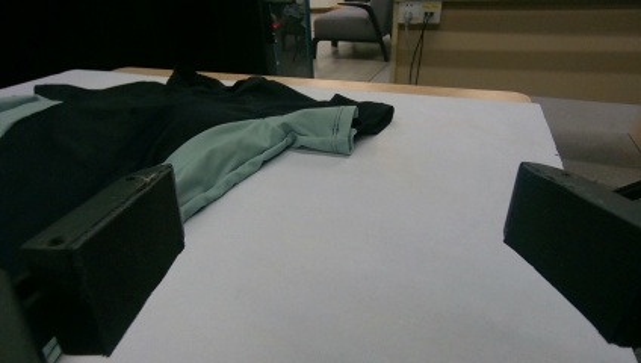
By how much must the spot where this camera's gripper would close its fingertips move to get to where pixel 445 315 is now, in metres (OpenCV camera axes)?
(0.051, 0.058, 0.045)

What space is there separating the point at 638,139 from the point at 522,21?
3.290 ft

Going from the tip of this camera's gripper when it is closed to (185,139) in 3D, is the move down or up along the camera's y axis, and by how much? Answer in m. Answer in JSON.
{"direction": "up", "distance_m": 0.042}

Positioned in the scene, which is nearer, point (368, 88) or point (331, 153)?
point (331, 153)

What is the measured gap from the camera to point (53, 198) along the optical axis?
0.246 m

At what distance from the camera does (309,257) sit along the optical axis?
0.196 m

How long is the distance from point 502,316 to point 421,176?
0.128 m

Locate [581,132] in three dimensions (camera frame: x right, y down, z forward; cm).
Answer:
(140.3, -26.2, 175.0)

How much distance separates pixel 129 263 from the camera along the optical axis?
0.066 metres

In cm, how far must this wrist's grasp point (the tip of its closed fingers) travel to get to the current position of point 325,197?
13.5

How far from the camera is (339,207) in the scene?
234 millimetres

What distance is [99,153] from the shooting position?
11.63 inches

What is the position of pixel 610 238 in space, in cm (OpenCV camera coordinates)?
(5.6, 1.1, 6.3)

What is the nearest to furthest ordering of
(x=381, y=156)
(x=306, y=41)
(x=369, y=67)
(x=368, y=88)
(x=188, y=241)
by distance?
1. (x=188, y=241)
2. (x=381, y=156)
3. (x=368, y=88)
4. (x=306, y=41)
5. (x=369, y=67)

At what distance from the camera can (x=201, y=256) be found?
0.203 metres

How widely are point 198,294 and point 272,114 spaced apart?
21.9cm

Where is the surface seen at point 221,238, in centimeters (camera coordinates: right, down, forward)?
(-6.5, 3.7, 21.6)

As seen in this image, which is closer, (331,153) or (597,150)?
(331,153)

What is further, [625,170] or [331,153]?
[625,170]

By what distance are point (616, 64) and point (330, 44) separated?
3151 millimetres

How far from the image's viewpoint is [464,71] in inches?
55.88

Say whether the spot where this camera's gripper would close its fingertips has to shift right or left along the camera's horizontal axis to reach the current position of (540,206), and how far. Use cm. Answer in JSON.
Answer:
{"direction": "right", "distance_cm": 4.5}

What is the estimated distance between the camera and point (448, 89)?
48.3 cm

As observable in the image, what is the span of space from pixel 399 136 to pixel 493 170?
3.66 inches

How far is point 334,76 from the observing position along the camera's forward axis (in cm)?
295.9

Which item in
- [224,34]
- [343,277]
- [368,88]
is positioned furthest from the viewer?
[224,34]

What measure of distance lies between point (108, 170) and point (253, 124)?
0.416 feet
